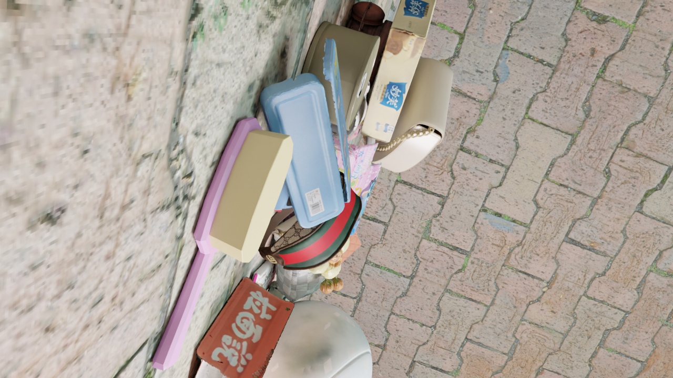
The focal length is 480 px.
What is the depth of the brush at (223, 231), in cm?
42.4
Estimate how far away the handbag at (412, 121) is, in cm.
95.0
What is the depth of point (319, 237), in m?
0.639
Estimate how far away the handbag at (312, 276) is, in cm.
81.7
